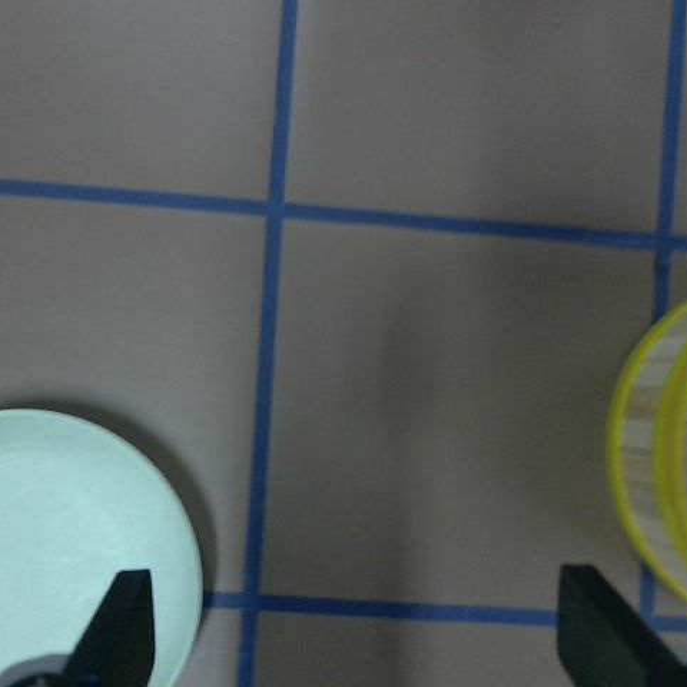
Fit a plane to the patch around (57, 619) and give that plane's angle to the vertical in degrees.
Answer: 89
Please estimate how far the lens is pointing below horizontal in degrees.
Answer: 84
